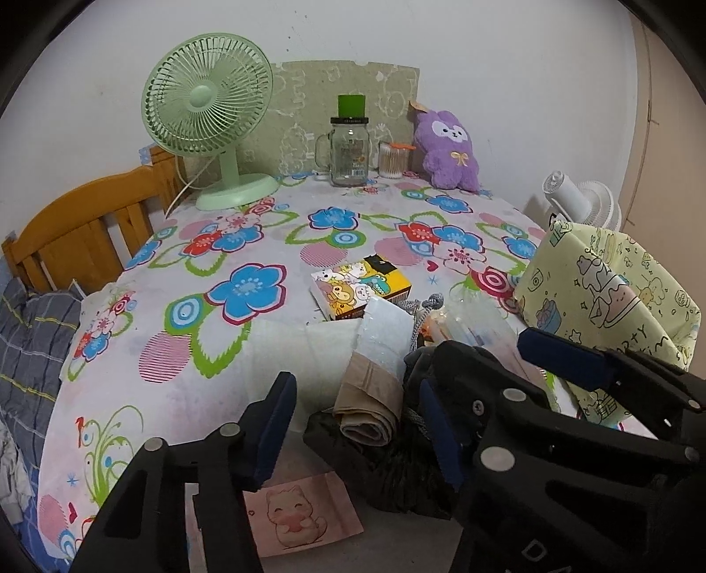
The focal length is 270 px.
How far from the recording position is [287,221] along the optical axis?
366mm

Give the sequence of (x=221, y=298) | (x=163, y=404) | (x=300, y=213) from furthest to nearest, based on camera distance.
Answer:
(x=300, y=213), (x=221, y=298), (x=163, y=404)

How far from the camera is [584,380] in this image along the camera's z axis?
0.09 meters

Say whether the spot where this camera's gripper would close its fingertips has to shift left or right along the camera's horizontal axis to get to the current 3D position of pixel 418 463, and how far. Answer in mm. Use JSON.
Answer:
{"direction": "right", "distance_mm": 26}

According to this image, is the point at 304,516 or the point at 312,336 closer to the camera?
the point at 304,516

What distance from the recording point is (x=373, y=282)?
22.2 cm

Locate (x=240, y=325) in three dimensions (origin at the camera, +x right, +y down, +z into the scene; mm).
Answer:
(-97, 15, 214)

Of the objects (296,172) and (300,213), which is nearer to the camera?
(300,213)

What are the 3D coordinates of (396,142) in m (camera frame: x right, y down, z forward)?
(0.099, -0.402, 0.564)

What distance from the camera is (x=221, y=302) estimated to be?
0.771 ft

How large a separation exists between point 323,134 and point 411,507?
0.65 meters

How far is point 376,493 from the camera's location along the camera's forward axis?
3.96 inches

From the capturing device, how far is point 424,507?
0.09 meters

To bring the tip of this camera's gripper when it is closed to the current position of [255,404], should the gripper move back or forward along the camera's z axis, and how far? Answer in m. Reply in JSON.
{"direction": "back", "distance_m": 0.042}

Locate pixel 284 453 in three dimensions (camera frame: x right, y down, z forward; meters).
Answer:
(-0.042, 0.085, 0.139)

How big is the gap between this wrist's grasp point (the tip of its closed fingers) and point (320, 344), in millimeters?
37

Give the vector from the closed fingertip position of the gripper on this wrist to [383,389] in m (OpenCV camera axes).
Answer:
(0.012, 0.001, -0.014)

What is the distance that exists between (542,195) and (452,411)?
0.98 metres

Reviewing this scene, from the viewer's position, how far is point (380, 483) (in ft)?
0.32

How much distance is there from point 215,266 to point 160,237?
18.6 cm

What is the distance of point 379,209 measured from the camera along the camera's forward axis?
0.40 meters

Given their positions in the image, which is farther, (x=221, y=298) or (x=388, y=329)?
(x=221, y=298)

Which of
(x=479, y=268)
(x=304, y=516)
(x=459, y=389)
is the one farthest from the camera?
(x=479, y=268)

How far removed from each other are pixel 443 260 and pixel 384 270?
100mm

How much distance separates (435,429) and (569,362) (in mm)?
79

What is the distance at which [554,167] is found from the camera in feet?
2.11

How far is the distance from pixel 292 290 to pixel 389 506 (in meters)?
0.20
